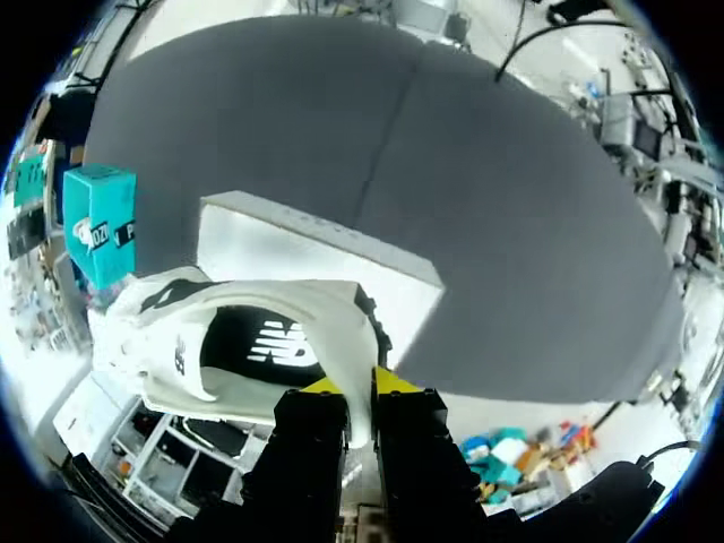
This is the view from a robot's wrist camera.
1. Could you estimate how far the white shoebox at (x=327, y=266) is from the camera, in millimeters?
308
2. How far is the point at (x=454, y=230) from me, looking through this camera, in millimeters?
370
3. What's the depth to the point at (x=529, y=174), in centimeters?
31.5
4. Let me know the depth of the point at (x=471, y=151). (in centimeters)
31.6
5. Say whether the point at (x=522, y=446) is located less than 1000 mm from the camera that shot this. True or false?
false
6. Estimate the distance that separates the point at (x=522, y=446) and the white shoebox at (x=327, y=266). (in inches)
112.0
